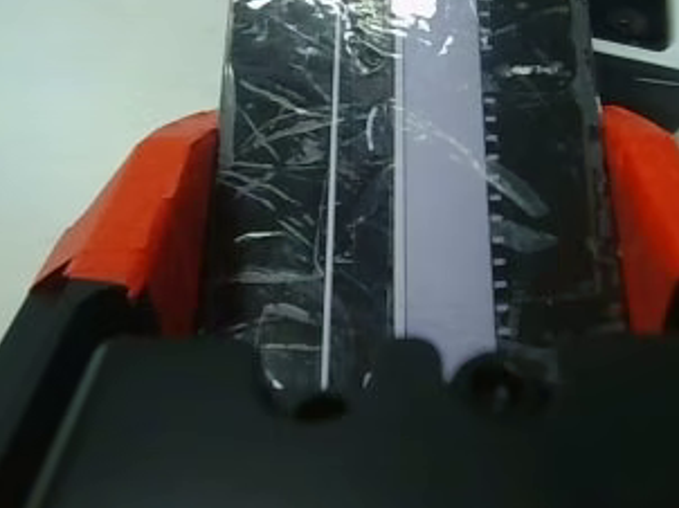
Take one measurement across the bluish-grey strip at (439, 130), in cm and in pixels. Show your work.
Real size ≈ 1.4 cm
Endpoints: (394, 131), (484, 130)
Size in pixels = √((484 - 394)² + (131 - 130)²) = 90 px
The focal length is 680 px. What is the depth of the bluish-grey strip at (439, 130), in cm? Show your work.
Distance = focal length · real size / size in pixels = 680 · 1.4 / 90 = 10.6 cm
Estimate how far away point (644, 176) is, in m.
0.10
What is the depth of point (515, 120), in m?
0.11
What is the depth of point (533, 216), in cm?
10.2
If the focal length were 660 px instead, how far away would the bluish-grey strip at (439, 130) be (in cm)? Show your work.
Distance = focal length · real size / size in pixels = 660 · 1.4 / 90 = 10.3 cm
